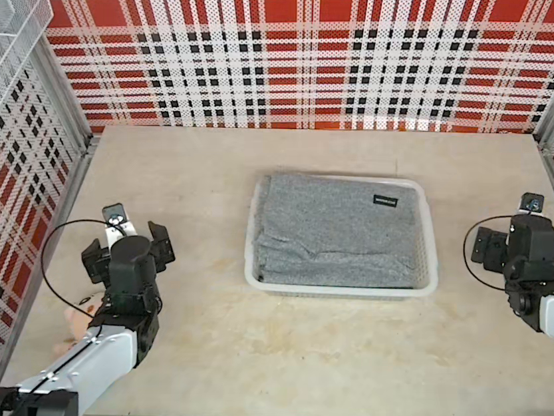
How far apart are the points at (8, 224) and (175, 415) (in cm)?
49.9
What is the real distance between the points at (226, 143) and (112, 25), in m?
0.368
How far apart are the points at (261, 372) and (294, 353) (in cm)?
6.8
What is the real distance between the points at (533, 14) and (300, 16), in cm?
49.0
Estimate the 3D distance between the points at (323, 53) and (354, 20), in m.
0.109
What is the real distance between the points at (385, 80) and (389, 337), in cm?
60.4
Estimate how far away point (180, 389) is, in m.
0.860
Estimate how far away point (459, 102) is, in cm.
121.7
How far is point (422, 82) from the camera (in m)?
1.183
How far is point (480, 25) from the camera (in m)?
1.048
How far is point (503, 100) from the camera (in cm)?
121.1
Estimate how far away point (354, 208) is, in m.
0.961
